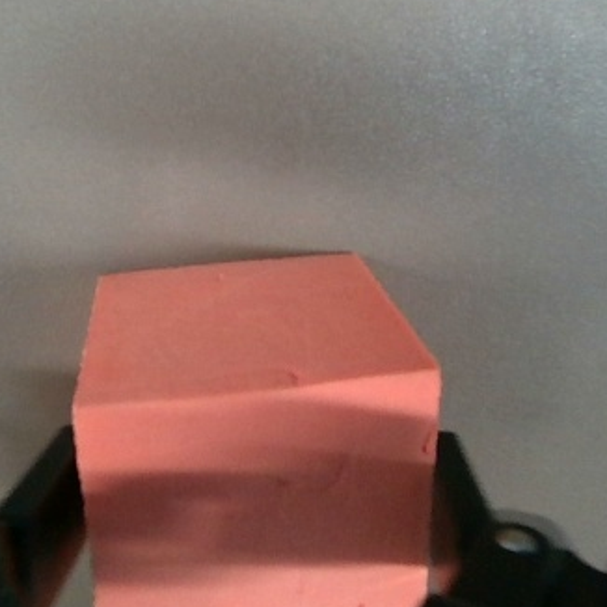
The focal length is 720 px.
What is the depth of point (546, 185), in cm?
18.6
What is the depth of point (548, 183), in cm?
18.6
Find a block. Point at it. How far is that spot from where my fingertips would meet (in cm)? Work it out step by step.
Where the fingertips would meet: at (258, 480), depth ≈ 16.4 cm
Block: at (257, 395), depth ≈ 12.0 cm
Ahead = object depth − fingertip depth = 12.0 − 16.4 = -4.4 cm
Right of the fingertips ≈ 0.3 cm
Down from the fingertips ≈ -3.1 cm
Distance = √(ahead² + right² + down²) = √((-4.4)² + 0.3² + (-3.1)²) = 5.4 cm
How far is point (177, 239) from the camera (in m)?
0.171
